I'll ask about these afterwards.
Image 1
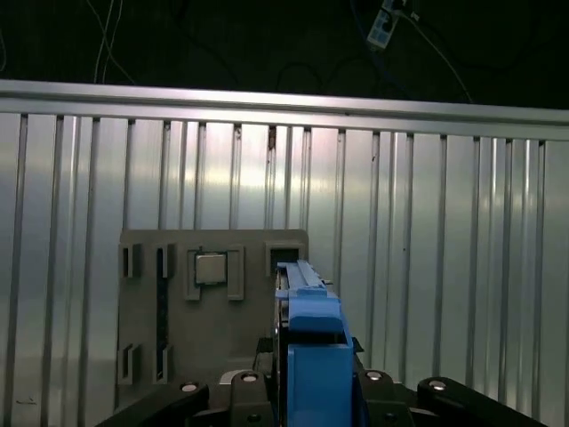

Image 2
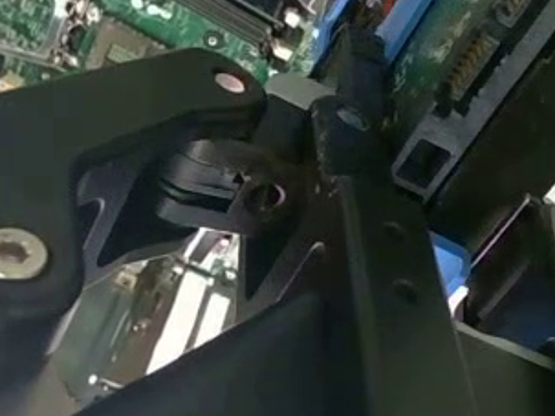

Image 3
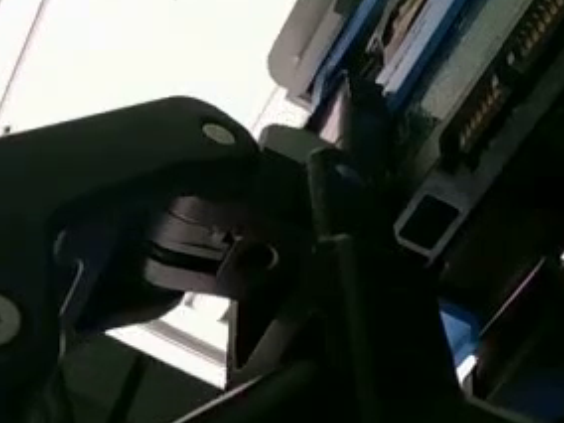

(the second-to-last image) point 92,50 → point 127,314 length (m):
0.160
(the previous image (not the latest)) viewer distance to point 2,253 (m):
0.070
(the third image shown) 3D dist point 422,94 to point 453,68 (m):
0.012
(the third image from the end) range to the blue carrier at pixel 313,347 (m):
0.116
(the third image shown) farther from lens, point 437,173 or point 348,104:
point 348,104
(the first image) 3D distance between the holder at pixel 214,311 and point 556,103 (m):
1.531
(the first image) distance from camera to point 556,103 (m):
1.307
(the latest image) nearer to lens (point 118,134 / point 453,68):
point 118,134
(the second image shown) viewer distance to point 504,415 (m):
0.078
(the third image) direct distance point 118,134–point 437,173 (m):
0.046
